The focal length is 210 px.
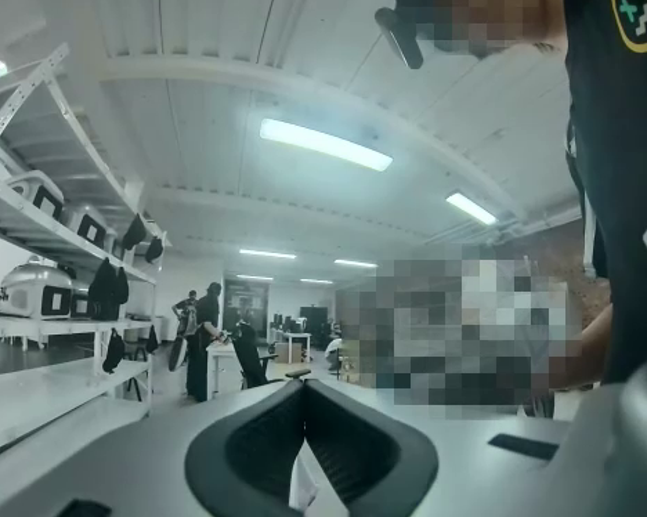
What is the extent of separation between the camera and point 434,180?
2506mm

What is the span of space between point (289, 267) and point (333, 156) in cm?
325.9

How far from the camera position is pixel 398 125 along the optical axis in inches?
68.94

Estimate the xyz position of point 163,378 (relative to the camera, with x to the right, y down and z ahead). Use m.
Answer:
(-2.477, 1.843, 2.381)

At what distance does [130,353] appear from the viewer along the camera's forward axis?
1611mm

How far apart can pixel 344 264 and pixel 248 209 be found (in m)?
3.157

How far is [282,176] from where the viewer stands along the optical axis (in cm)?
249.2

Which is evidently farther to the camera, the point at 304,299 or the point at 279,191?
the point at 304,299

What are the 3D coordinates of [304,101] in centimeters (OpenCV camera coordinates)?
(-12.1, -128.0, 151.0)

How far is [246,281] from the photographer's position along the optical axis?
4764 mm

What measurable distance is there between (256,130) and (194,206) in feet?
5.784

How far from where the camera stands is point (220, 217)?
3257mm

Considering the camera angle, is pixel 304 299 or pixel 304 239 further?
pixel 304 299

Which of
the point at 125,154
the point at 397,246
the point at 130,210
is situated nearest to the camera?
the point at 130,210

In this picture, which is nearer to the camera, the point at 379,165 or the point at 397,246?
the point at 379,165

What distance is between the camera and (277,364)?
443.0 centimetres

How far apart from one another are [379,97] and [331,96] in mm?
397

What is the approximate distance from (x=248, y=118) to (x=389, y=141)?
135.6 cm

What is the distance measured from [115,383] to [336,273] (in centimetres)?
486.0

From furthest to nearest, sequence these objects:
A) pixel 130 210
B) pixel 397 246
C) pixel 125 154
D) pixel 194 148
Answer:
pixel 397 246 > pixel 194 148 > pixel 125 154 > pixel 130 210

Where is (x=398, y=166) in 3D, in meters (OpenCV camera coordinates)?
(0.878, -1.069, 2.325)

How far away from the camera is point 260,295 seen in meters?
4.791

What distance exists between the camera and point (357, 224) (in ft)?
11.893
